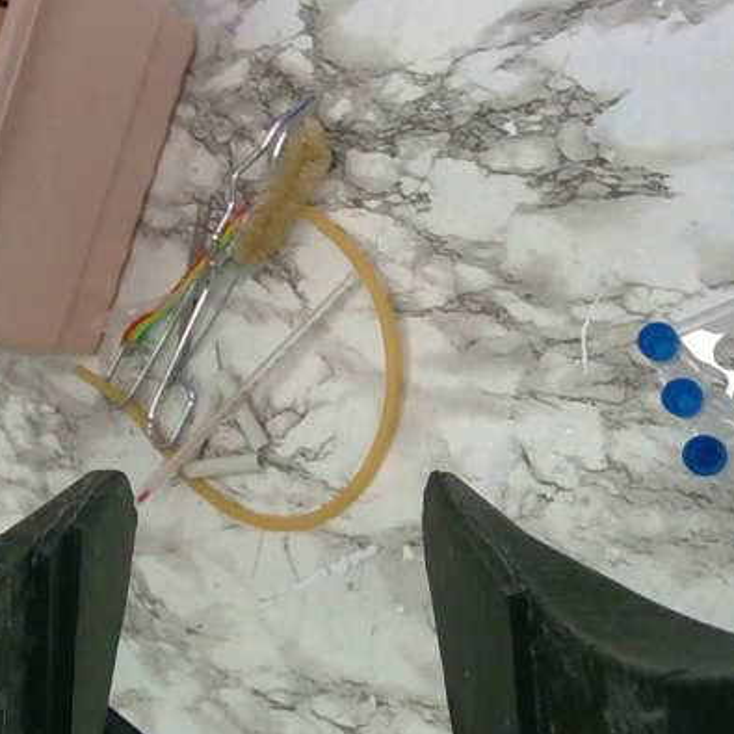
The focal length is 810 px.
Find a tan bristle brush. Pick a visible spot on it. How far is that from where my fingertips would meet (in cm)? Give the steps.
Where the fingertips would meet: pixel (275, 490), depth: about 14.9 cm
Tan bristle brush: pixel (307, 155), depth: about 45.2 cm
Ahead = object depth - fingertip depth = 45.2 - 14.9 = 30.3 cm
Right of the fingertips: about 0.7 cm
Down from the fingertips: about -14.9 cm
Total distance = sqrt(ahead^2 + right^2 + down^2) = sqrt(30.3^2 + 0.7^2 + (-14.9)^2) = 33.8 cm
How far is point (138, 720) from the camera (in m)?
0.500
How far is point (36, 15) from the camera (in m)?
0.443
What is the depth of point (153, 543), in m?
0.515
